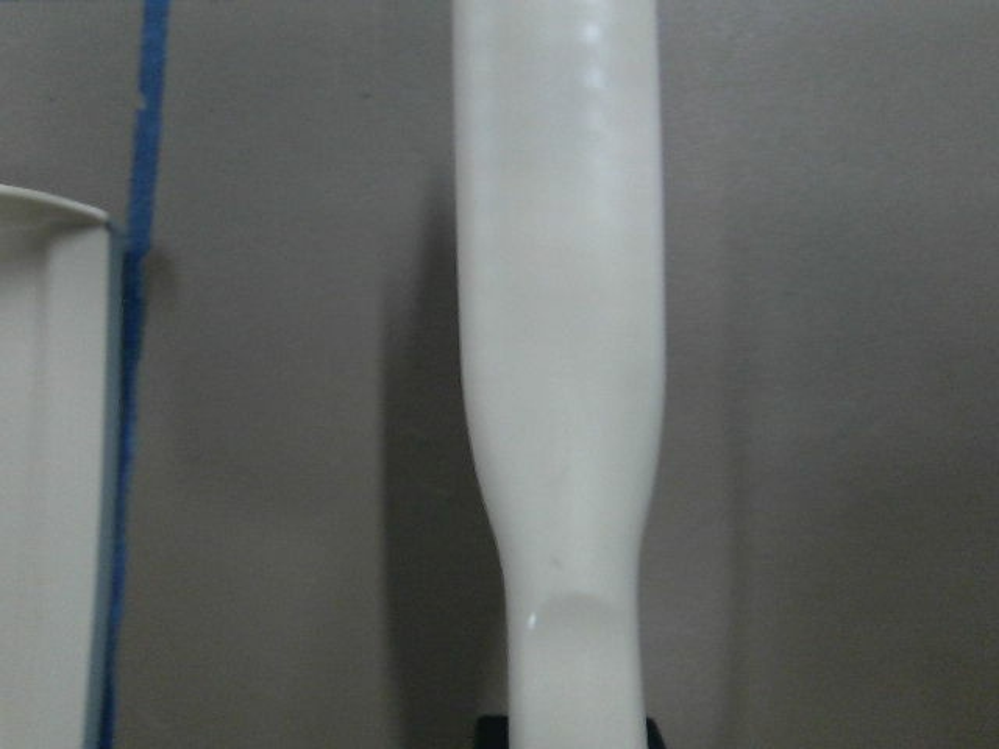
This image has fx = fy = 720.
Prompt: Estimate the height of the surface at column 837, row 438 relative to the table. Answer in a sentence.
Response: Measured up from the table, the surface at column 837, row 438 is at 0.0 inches.

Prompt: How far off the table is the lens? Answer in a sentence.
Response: The camera is 10.1 inches above the table.

